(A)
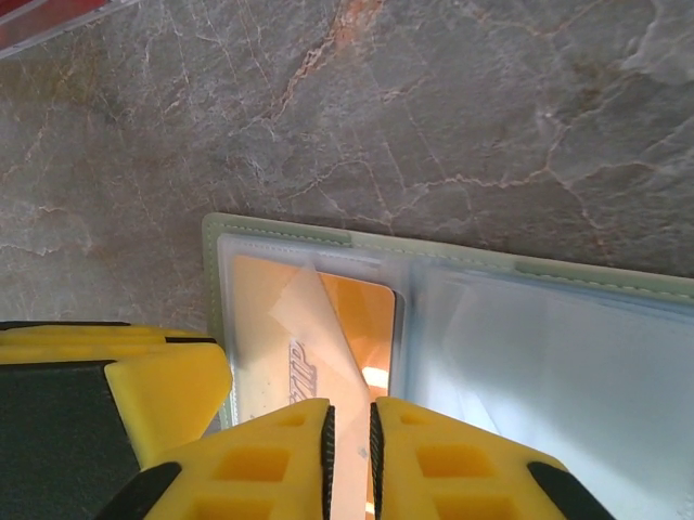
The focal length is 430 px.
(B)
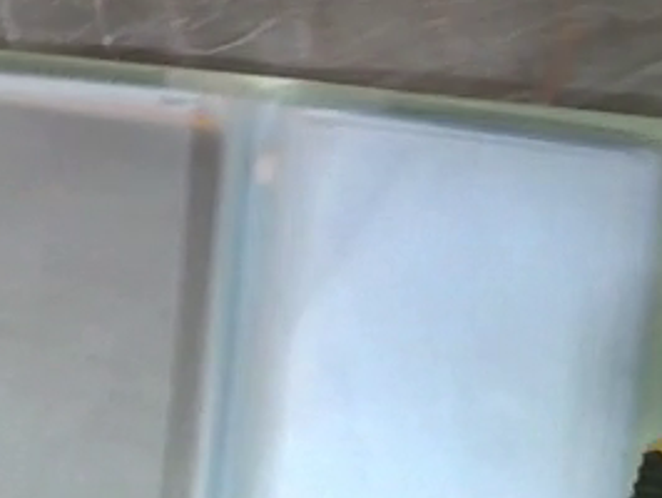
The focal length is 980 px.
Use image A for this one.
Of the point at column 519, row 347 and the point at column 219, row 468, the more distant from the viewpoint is the point at column 519, row 347.
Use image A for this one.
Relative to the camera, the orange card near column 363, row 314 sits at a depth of 11.4 cm.
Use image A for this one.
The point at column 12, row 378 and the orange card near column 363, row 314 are 8.0 cm apart.
